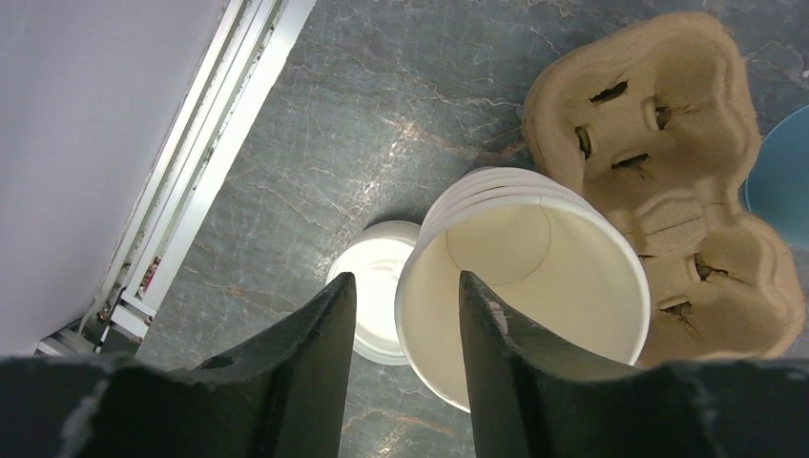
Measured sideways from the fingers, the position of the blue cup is 26 cm to the right.
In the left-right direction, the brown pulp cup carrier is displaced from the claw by 14 cm to the right.
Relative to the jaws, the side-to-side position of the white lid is 2 cm to the left.
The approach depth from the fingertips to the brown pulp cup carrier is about 13 cm.
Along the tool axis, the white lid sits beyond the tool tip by 9 cm.
